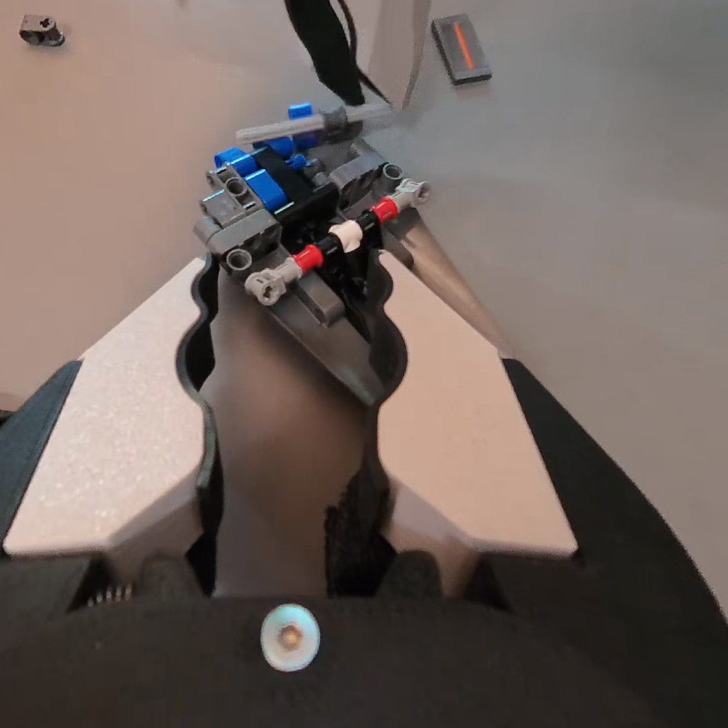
| depth reading for the spot at pixel [456, 7] (mm) | 196 |
| more distant: the spot at pixel [550, 489] or the spot at pixel [127, 250] | spot at pixel [127, 250] |
| range the spot at pixel [125, 119] to the spot at pixel [456, 7] (mm) | 148 |
| distance from camera to the spot at pixel [138, 171] (mm) | 160 |
| the spot at pixel [10, 324] depth (mm) | 144 |
| camera depth of the spot at pixel [125, 119] (mm) | 163 |
| the spot at pixel [29, 192] camera distance (mm) | 152 |
